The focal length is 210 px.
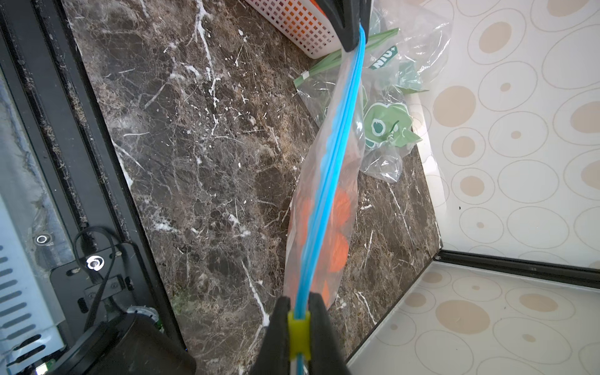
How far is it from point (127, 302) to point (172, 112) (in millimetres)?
227

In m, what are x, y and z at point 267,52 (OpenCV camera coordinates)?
(-0.058, -0.230, 0.388)

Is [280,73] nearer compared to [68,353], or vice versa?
[68,353]

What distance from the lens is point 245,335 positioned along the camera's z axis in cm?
31.5

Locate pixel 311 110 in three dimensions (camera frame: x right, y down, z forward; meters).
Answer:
(0.025, -0.143, 0.424)

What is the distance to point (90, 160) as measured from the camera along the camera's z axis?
0.791 ft

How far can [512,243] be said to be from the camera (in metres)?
0.569

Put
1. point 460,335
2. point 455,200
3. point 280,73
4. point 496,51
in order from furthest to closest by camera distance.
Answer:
1. point 455,200
2. point 496,51
3. point 460,335
4. point 280,73

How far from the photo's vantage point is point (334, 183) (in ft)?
0.341

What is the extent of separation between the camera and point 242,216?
0.331 m

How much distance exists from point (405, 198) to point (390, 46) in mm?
355

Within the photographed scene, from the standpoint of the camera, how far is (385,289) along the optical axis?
496 mm

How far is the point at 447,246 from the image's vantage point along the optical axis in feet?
2.316

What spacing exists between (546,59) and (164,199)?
0.775 m

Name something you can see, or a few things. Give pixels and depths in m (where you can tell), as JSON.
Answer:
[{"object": "clear bag", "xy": [394, 130]}, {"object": "green label", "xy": [383, 60], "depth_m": 0.426}]

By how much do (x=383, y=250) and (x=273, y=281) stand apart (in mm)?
294

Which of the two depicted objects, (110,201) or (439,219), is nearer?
(110,201)

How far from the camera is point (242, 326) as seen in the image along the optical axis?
314mm
